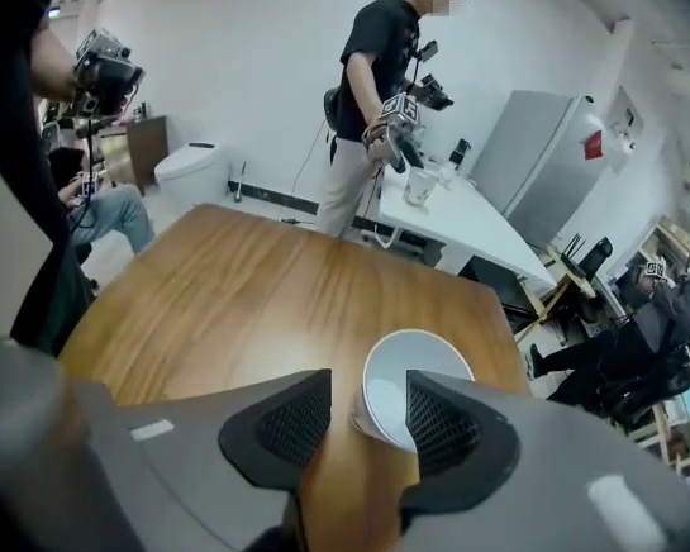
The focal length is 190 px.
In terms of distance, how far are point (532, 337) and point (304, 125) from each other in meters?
2.639

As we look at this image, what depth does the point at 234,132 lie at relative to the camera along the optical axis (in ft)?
4.288

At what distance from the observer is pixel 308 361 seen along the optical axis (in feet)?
0.576

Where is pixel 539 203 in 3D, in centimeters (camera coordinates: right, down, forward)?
(101.1, -39.3, 67.5)

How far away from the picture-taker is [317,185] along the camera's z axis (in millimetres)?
1534

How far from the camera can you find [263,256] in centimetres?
25.7

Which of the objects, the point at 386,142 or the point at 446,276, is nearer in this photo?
the point at 446,276

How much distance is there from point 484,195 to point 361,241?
98.7 cm

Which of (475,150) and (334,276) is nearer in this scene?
(334,276)

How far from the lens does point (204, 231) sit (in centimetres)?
26.6

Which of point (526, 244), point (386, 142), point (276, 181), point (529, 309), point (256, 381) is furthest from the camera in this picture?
point (276, 181)

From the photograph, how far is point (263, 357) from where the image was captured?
16.9 cm

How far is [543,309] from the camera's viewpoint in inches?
40.37

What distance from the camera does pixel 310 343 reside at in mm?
189

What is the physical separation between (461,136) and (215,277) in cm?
157.6

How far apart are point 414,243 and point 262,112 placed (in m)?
1.656

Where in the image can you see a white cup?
[403,370]

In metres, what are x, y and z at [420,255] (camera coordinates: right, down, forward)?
(0.676, -0.189, 1.622)
